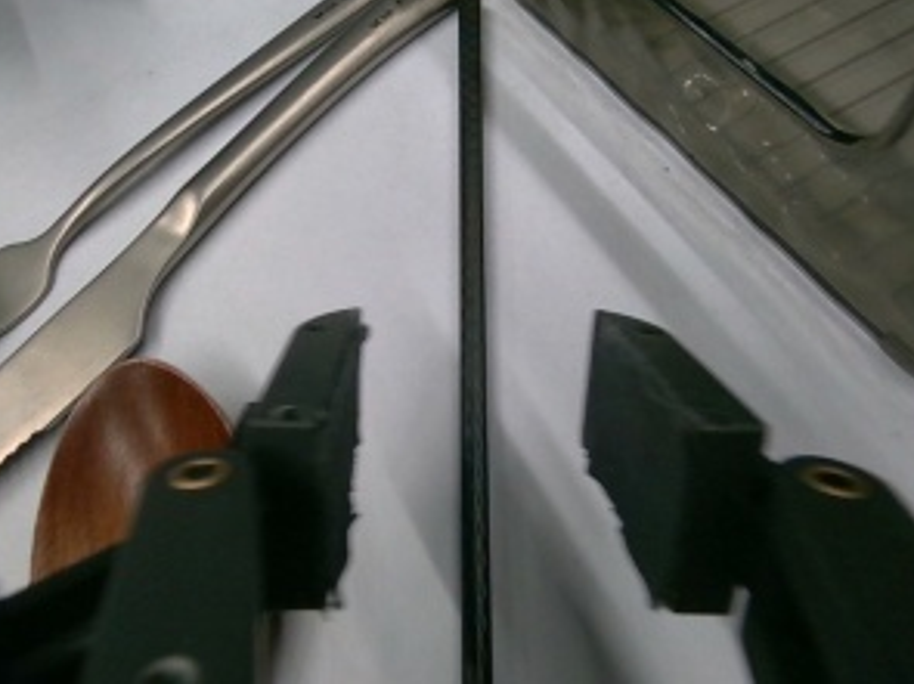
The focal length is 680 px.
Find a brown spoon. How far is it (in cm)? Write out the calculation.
Position in the image: (147, 416)
Edges: (38, 521), (194, 384)
Span in the image = sqrt((194 - 38)^2 + (521 - 384)^2) = 208 px
Real span ≈ 3.5 cm
Distance = focal length * real span / span in the image = 680 * 3.5 / 208 = 11.4 cm
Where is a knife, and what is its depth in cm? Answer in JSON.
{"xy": [91, 335], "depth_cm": 14.3}
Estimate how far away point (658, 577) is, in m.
0.072
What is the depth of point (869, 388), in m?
0.120
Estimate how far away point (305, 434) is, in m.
0.069
